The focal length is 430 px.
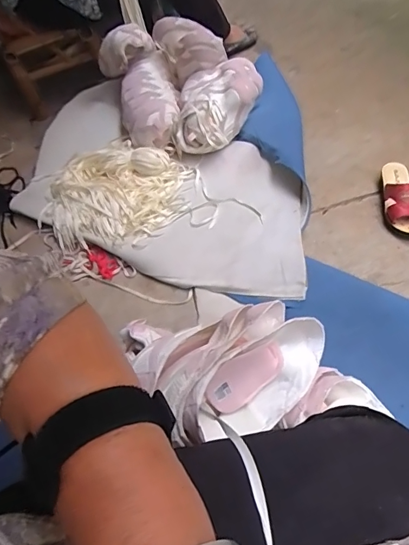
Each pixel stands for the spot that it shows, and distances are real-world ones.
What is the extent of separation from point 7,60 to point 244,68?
2.134 ft

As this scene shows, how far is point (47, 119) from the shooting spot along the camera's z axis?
132.9 cm

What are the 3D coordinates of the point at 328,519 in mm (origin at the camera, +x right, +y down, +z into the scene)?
(96, 190, 321)

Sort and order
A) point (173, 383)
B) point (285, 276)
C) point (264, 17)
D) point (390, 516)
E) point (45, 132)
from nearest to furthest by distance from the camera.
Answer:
point (390, 516) → point (173, 383) → point (285, 276) → point (45, 132) → point (264, 17)

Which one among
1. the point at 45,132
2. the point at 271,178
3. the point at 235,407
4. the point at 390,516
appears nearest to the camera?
the point at 390,516

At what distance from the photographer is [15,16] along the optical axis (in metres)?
1.117

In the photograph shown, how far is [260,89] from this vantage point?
115.0 cm

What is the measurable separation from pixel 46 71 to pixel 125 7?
11.58 inches

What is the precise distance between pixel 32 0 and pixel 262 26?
0.742 metres

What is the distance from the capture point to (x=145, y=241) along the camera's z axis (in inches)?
39.64

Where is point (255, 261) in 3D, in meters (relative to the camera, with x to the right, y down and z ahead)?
(0.113, -0.023, 0.930)

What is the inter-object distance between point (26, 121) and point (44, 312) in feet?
4.350

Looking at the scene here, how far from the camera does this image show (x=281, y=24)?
146.5 centimetres

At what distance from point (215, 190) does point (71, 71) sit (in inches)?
23.78

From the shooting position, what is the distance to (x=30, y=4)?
108.8 cm

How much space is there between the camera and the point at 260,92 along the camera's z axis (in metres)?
1.147

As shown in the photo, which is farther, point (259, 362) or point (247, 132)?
point (247, 132)

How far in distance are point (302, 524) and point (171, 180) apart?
3.019 feet

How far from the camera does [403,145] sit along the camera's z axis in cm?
108.3

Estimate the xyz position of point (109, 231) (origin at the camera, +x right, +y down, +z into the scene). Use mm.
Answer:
(-224, -97, 1033)

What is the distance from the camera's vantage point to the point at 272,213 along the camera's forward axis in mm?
995

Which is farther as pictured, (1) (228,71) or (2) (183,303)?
(1) (228,71)

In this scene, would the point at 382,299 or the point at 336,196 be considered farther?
the point at 336,196
